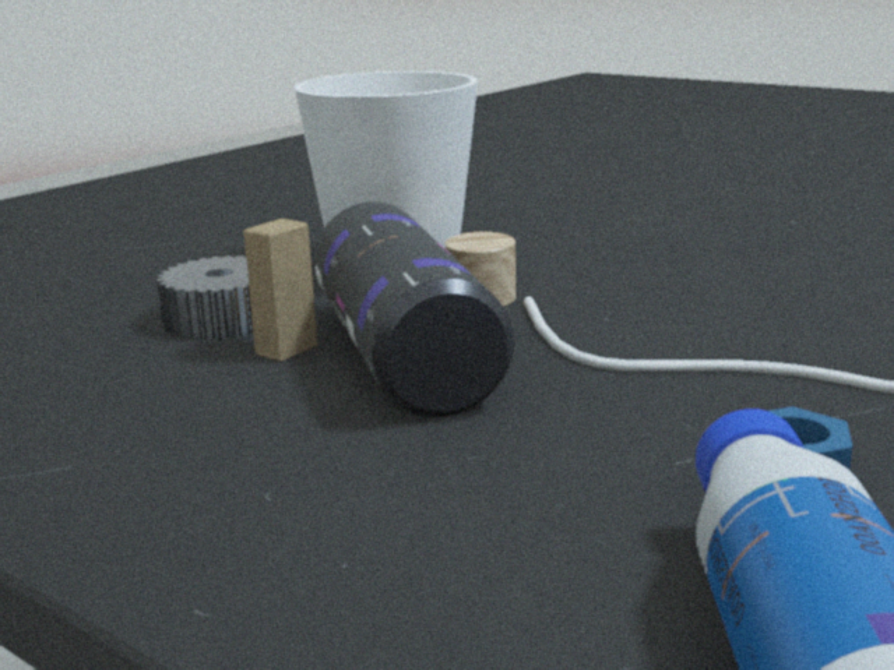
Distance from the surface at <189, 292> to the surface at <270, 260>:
6 cm
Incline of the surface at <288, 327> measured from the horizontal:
90 degrees
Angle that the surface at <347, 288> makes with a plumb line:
21 degrees
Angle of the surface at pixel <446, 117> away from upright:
8 degrees
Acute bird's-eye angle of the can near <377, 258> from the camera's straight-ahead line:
15 degrees
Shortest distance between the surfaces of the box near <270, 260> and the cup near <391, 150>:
7 cm
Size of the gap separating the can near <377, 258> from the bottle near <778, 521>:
10 cm
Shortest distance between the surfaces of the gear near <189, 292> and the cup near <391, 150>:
4 cm
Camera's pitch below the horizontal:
20 degrees
